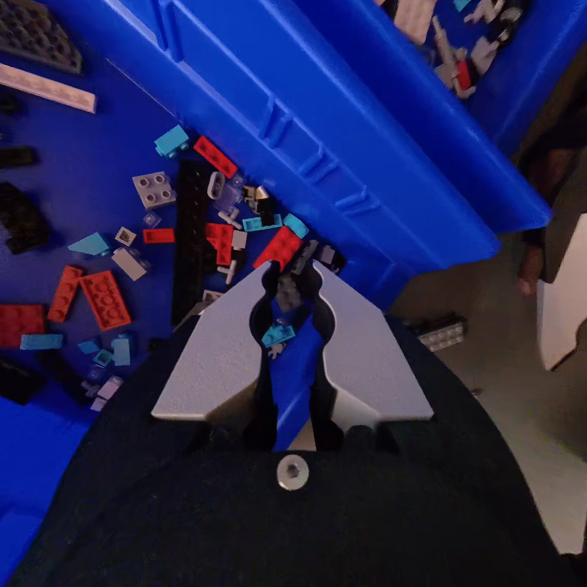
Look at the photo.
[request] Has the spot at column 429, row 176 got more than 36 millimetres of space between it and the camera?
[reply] Yes.
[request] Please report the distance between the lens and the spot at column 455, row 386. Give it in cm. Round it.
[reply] 7 centimetres.
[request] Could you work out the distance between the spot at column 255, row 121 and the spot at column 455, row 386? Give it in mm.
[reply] 119 millimetres.
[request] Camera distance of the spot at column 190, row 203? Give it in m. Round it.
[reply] 0.15 metres.
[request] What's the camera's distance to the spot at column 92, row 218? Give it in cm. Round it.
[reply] 15 centimetres.
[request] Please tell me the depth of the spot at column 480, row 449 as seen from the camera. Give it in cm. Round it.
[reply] 6 centimetres.
